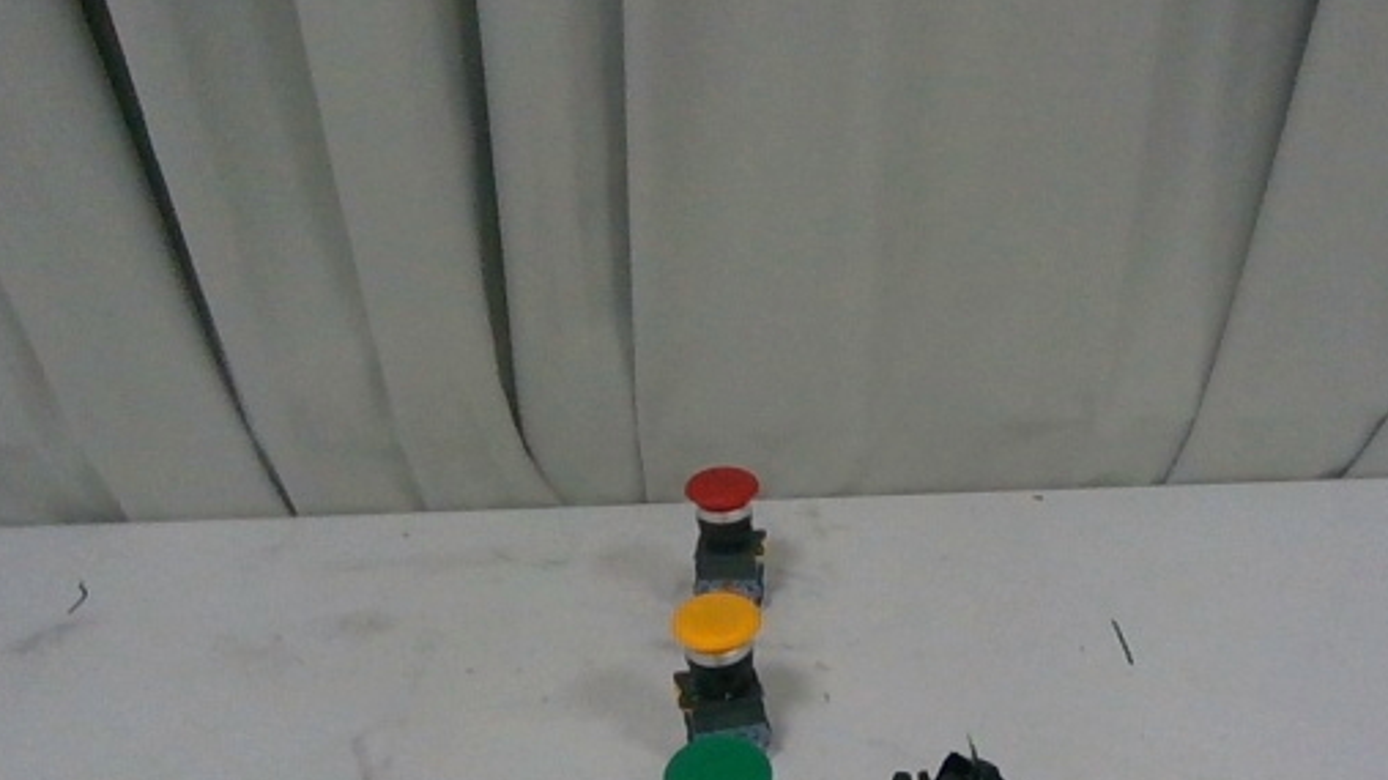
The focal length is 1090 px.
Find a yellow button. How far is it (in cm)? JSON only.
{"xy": [718, 619], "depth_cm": 46.4}
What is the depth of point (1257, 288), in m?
0.605
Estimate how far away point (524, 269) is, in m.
0.591
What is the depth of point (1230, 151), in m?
0.574
